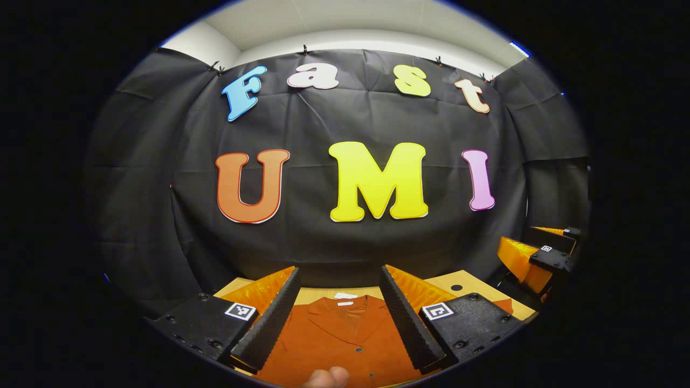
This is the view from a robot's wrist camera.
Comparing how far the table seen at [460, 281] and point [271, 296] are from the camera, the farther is the table seen at [460, 281].
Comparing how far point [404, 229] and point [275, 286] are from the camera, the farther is point [404, 229].
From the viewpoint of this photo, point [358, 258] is 0.561 meters away.
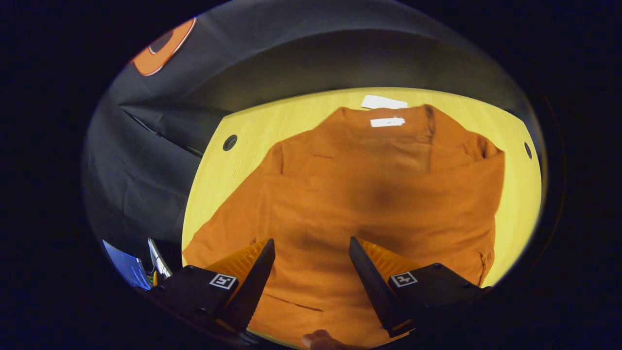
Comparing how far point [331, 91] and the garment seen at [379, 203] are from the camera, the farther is point [331, 91].
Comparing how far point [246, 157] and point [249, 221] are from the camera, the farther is point [246, 157].
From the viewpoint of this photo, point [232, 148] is 0.383 meters away.
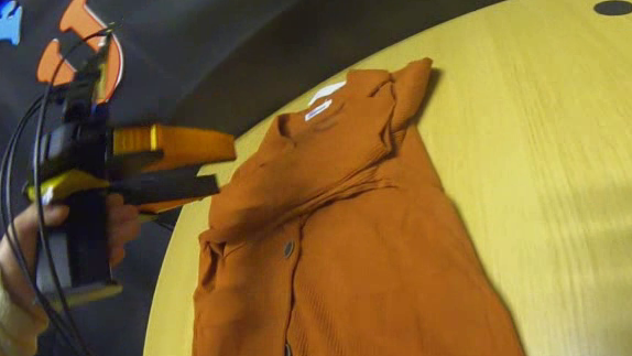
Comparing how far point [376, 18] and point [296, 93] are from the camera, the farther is point [296, 93].
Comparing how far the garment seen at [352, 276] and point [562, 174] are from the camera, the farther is the garment seen at [352, 276].
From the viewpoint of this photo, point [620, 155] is 0.185 meters away.
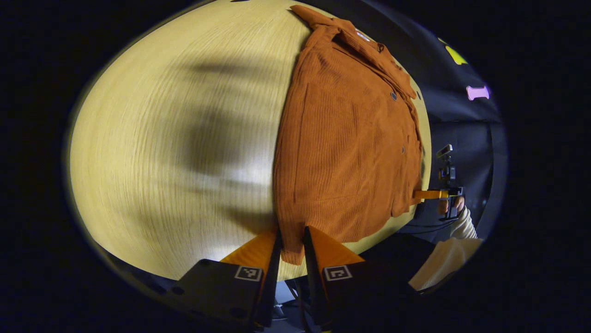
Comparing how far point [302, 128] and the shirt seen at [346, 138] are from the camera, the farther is the shirt seen at [346, 138].
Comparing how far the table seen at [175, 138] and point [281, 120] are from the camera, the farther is point [281, 120].
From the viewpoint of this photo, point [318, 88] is 0.121 meters away.
